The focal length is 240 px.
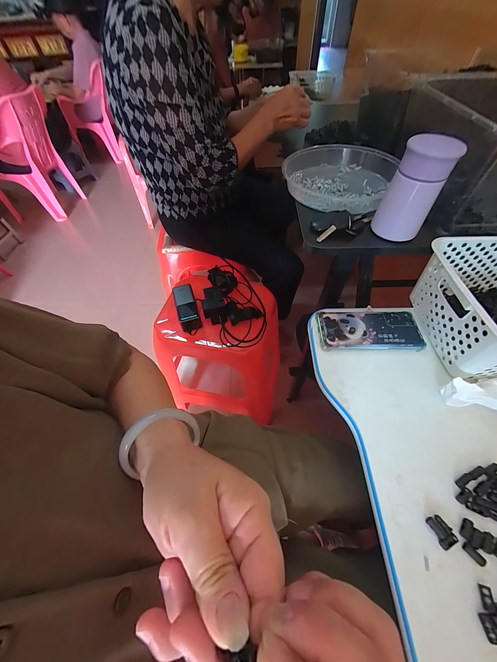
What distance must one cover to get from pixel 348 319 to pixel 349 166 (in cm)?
40.3

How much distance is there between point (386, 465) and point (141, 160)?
843 millimetres

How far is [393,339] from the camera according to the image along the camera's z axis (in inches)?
15.79

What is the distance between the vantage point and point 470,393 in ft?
1.08

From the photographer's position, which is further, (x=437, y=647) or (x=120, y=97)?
(x=120, y=97)

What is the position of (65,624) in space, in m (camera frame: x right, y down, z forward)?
(-0.109, 0.176, 0.145)

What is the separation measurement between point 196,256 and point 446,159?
0.71 metres

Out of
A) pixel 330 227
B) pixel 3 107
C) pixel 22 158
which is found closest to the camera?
pixel 330 227

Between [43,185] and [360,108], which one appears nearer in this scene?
[360,108]

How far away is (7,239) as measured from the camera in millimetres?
1866

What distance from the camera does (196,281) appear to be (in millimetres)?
802

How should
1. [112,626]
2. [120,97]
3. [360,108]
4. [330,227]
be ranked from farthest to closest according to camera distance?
[360,108]
[120,97]
[330,227]
[112,626]

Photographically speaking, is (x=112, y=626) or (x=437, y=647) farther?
(x=437, y=647)

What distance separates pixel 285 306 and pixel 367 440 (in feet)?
2.20

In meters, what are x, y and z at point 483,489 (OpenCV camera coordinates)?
(0.275, 0.186, 0.285)

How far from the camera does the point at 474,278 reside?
0.45m

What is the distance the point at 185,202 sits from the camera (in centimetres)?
70.9

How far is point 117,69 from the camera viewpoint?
0.55 m

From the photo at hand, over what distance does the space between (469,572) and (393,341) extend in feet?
0.90

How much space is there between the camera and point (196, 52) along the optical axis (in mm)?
597

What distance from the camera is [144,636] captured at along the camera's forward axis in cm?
12.1

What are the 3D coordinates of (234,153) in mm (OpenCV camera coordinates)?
(-33, -420, 575)

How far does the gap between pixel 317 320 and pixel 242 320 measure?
0.910 ft
